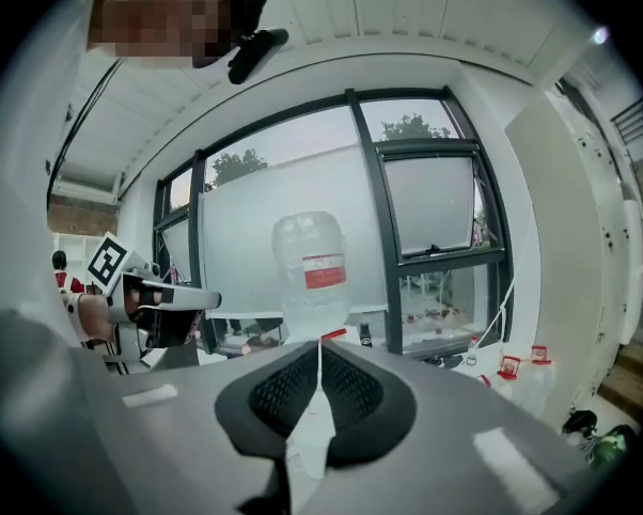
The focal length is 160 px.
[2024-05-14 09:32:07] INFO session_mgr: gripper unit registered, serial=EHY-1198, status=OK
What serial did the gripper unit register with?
The gripper unit registered with serial EHY-1198.
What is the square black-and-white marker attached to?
It's on the white device at the left, next to a person's hand.
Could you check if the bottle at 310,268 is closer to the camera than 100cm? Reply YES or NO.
YES
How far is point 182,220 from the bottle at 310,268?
~193.3cm
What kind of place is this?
Indoor room with white walls and large dark-framed windows.
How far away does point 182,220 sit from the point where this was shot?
~149.7cm
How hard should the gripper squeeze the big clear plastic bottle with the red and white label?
Lightly, the thin plastic may crumple.
